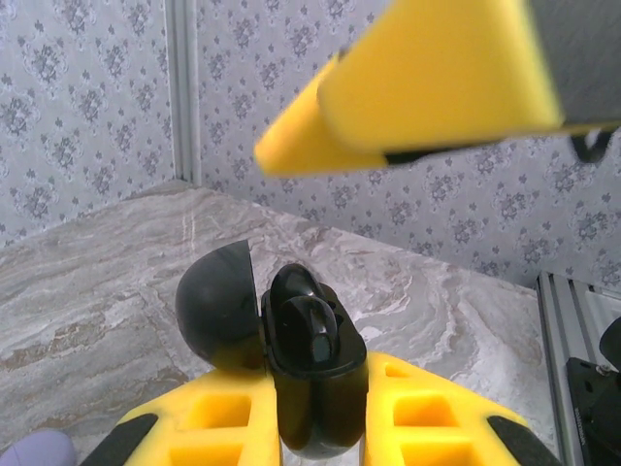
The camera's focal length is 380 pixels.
Could you estimate how far pixel <539, 321> is from the camera?
a. 763 millimetres
b. 515 millimetres
b

How far back from the lens is pixel <401, 105>?
a. 11 millimetres
b. 20 millimetres
c. 37 millimetres
d. 67 millimetres
d

What's the distance to pixel <473, 346> from the camera position?
a. 2080 millimetres
b. 978 millimetres
c. 459 millimetres
c

closer to camera: pixel <604, 83> or pixel <512, 206>?
a. pixel <512, 206>
b. pixel <604, 83>
b

Depth reading at pixel <68, 152>?
a. 317 millimetres
b. 89 millimetres
c. 168 millimetres
d. 600 millimetres
d

Checking: how far is pixel <82, 38> from my camera right now?
a. 572 millimetres
b. 276 millimetres
c. 133 millimetres
d. 64 millimetres
a

